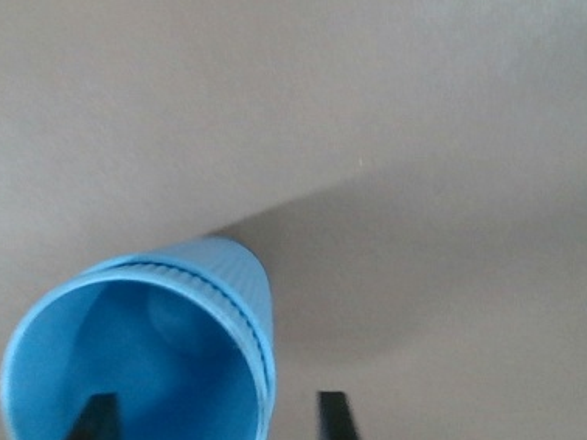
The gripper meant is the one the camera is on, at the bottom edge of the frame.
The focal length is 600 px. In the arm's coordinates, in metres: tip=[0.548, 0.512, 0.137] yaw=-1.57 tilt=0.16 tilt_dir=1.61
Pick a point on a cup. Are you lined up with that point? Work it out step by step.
Cup: pixel (165, 330)
Where the gripper would land: (278, 287)
Offset right in the picture ≈ -0.051 m
Offset up in the picture ≈ -0.016 m
Picture right, in the arm's axes = (cos(yaw), sin(yaw)) = (cos(-1.57), sin(-1.57)) = (0.001, -1.000)
Picture up, in the arm's axes = (-sin(yaw), cos(yaw)) = (1.000, 0.001)
Move = offset right × picture right + offset up × picture up = -0.051 × (0.001, -1.000) + (-0.016) × (1.000, 0.001) = (-0.016, 0.051) m
Goal = tip + move = (0.548, 0.512) + (-0.016, 0.051) = (0.532, 0.563) m
Length of the move = √((-0.016)² + 0.051²) = 0.053 m
Lined up (within 0.02 m)? 0.053 ≥ 0.02, so no
